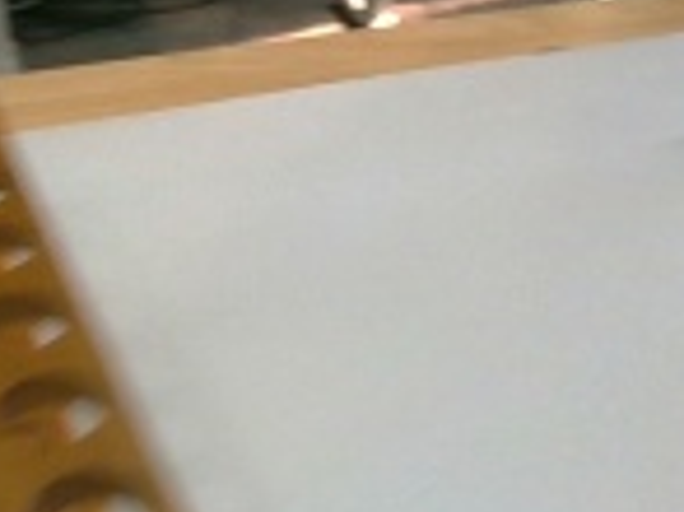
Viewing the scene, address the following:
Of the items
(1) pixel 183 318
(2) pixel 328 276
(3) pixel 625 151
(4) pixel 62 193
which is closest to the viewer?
(1) pixel 183 318

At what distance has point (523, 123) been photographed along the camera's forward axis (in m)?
0.505

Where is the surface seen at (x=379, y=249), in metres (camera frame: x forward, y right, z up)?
(0.410, 0.015, 0.003)

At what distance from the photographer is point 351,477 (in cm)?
31.5

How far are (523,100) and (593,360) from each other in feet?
0.646

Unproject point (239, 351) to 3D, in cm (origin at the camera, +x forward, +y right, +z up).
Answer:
(35.7, -3.6, -3.3)

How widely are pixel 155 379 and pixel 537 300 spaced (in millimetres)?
148

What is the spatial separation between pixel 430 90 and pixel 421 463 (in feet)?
0.834

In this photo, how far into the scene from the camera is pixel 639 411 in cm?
34.7

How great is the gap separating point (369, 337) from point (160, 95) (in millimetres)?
234

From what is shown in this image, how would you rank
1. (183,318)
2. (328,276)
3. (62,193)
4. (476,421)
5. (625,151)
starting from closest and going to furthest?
1. (476,421)
2. (183,318)
3. (328,276)
4. (62,193)
5. (625,151)

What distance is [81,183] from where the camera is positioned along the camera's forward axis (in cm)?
43.2

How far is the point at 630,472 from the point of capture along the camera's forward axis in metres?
0.325

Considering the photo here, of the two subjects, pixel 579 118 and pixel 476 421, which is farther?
pixel 579 118

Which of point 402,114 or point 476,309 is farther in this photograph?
point 402,114

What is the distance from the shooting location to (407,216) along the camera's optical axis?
43.2 centimetres

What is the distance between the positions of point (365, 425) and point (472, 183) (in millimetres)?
159

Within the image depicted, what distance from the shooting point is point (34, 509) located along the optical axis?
0.636 feet

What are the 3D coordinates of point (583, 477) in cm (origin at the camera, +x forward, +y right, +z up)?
(32.2, 7.6, -6.9)

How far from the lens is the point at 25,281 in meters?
0.243

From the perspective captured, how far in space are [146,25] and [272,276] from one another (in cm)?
166.3

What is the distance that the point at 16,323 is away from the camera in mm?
239

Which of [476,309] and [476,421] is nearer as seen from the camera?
[476,421]
